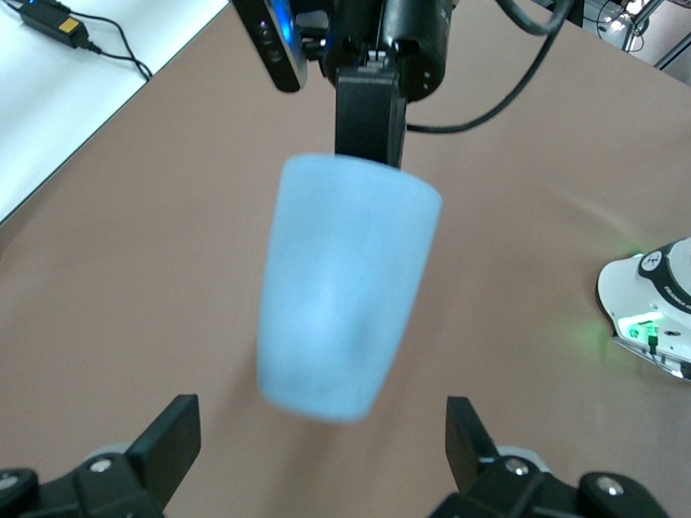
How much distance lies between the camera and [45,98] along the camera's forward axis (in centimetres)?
73.6

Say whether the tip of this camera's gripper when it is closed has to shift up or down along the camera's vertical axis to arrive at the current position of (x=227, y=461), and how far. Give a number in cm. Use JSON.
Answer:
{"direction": "down", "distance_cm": 21.3}

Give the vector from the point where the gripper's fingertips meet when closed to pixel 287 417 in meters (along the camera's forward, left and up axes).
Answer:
(0.450, 0.080, -0.164)

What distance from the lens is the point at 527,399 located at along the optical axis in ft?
2.265

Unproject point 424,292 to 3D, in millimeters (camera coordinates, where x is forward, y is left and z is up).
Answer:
(727, -132, -51)

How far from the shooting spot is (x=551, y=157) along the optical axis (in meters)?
0.896

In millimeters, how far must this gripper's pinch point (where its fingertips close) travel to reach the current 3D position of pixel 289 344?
52

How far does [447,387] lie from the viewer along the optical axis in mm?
673

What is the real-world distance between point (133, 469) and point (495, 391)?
670mm

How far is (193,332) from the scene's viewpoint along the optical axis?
63.4cm

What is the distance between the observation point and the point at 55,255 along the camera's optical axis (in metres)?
0.639

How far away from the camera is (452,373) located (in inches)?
26.91

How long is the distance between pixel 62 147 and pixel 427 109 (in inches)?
27.08

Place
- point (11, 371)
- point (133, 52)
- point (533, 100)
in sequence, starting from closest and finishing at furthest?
point (11, 371) → point (133, 52) → point (533, 100)

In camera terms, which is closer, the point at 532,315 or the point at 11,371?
the point at 11,371

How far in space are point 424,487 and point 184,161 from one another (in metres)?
0.662

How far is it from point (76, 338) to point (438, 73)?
60.9cm

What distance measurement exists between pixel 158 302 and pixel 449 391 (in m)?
0.479

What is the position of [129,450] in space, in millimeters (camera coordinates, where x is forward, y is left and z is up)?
(116, 62, -52)

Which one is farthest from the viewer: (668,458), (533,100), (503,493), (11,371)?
(533,100)

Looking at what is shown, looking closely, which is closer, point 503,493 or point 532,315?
point 503,493

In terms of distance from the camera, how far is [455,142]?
2.824 ft

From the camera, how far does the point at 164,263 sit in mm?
664

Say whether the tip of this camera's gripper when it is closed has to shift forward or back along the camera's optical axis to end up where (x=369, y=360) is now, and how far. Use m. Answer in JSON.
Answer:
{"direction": "forward", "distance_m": 0.047}

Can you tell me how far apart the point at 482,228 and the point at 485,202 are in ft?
0.193

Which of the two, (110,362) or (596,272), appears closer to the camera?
(110,362)

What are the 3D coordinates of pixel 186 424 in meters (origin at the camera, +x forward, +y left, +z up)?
(0.139, 0.054, -0.054)
